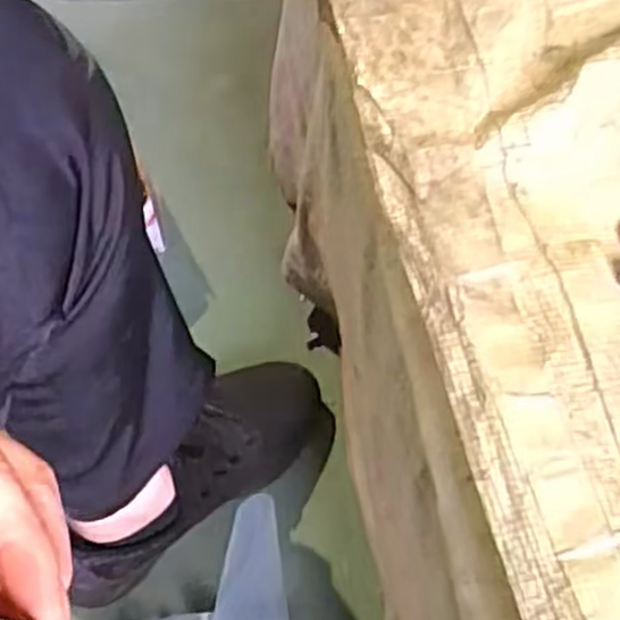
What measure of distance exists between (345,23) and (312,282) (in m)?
0.261

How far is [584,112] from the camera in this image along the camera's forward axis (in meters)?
0.415

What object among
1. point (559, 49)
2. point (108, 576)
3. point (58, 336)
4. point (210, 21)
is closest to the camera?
point (58, 336)

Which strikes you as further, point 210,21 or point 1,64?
point 210,21

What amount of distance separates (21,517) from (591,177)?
0.320m

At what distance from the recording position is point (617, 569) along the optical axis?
33.0 centimetres

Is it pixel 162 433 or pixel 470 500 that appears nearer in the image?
pixel 470 500

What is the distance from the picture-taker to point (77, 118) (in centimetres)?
31.3

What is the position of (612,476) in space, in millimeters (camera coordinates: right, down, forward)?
(125, 69, 349)

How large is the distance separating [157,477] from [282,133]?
0.986 feet

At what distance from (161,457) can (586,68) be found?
326 mm

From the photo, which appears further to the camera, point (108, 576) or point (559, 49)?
point (108, 576)

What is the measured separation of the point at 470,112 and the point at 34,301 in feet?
0.746

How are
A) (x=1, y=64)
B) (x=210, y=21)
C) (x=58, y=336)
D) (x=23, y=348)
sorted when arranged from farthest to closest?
(x=210, y=21) > (x=58, y=336) > (x=23, y=348) > (x=1, y=64)

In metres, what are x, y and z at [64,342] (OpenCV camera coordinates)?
(-0.108, 0.014, 0.368)

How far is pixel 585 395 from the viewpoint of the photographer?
1.190ft

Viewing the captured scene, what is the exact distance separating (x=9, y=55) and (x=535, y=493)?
0.262 metres

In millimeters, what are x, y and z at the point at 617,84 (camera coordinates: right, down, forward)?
(147, -108, 416)

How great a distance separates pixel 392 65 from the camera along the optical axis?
0.432 m

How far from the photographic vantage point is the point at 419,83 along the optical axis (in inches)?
16.80

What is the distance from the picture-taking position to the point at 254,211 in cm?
85.2

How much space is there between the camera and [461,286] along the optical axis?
38.3 centimetres

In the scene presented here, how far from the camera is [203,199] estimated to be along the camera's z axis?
0.873m
